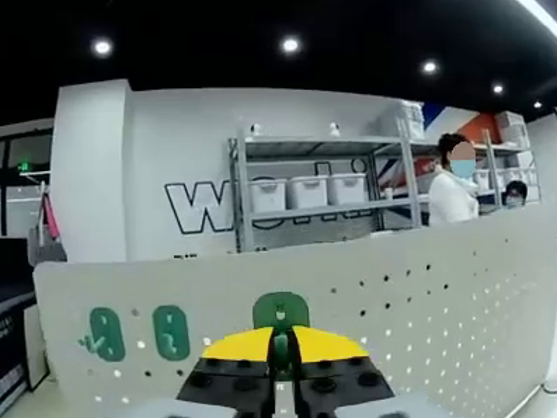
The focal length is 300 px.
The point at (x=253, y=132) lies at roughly 2.18 meters from the camera.
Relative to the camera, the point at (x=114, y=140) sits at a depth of 2.17 meters.
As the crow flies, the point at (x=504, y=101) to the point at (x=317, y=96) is 3.57 meters.
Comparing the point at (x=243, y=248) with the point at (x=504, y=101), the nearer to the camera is the point at (x=243, y=248).
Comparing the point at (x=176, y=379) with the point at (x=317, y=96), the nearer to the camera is the point at (x=176, y=379).
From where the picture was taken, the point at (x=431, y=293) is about 0.26 meters away.
